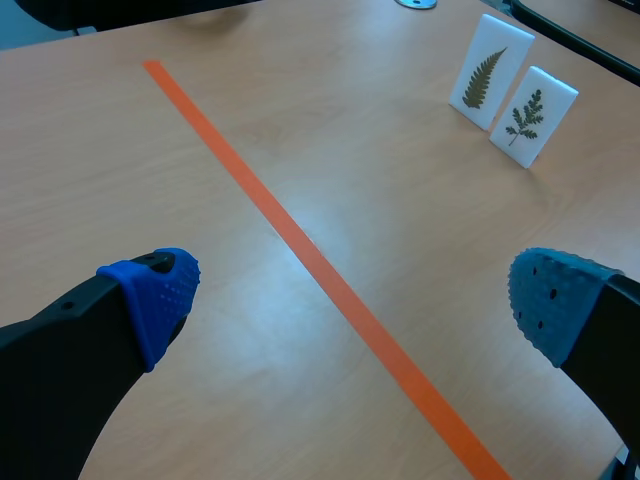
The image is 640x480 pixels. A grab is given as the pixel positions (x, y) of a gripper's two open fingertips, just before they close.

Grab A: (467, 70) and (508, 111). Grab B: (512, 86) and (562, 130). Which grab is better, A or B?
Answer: B

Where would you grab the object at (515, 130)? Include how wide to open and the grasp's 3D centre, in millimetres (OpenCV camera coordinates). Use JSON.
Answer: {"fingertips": [[515, 84], [565, 131]], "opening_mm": 76, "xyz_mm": [211, -138, 381]}

